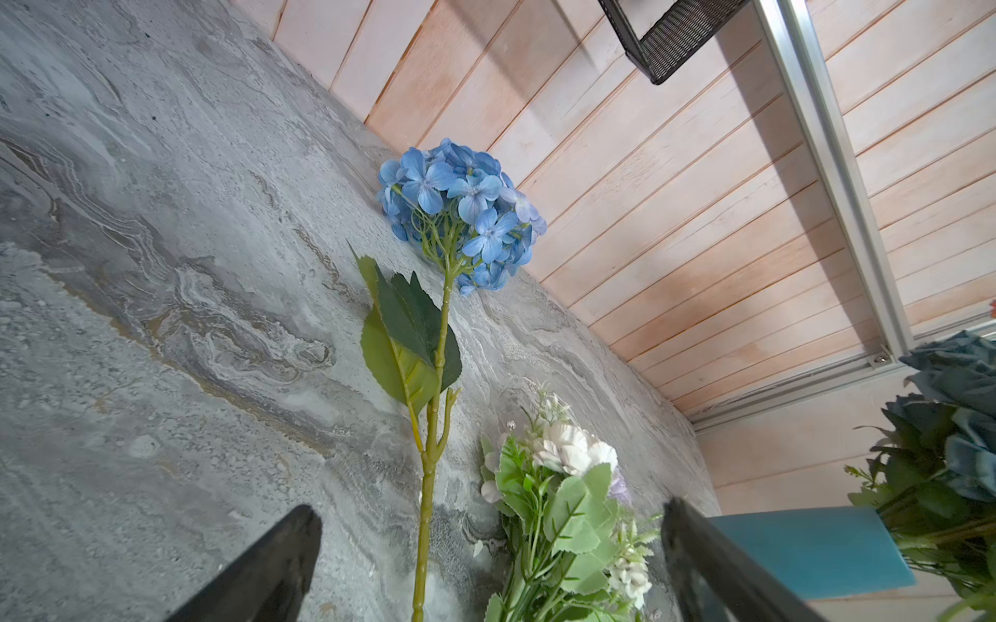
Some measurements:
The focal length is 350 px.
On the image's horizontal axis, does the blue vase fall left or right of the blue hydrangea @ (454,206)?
right
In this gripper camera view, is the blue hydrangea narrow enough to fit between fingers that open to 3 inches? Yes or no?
no
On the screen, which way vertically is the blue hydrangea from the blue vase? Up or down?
up
